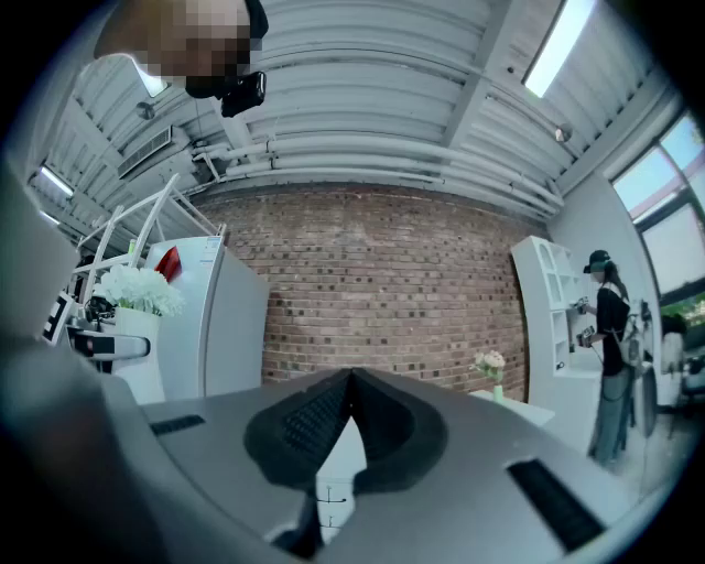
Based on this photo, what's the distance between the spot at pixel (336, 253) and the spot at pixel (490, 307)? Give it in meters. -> 1.33 m
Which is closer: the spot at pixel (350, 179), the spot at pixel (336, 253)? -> the spot at pixel (336, 253)
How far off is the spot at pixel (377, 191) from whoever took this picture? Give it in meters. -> 1.43 m
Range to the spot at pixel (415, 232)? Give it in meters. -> 1.31 m
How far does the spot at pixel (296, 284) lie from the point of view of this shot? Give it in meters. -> 1.12 m
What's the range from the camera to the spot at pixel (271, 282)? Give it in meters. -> 1.12 m
